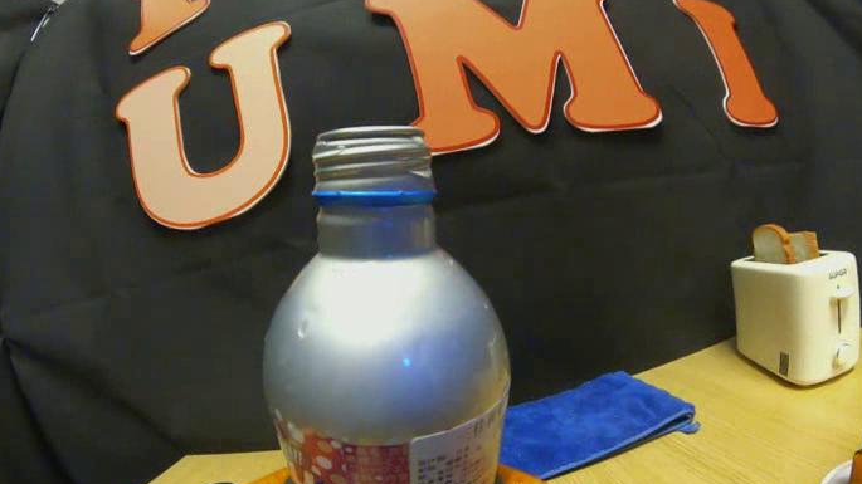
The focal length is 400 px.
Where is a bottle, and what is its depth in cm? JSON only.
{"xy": [384, 342], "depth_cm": 7.9}
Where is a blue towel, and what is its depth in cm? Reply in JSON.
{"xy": [579, 424], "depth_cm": 38.6}
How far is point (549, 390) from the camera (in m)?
0.49
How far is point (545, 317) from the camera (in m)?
0.47
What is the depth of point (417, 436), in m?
0.08
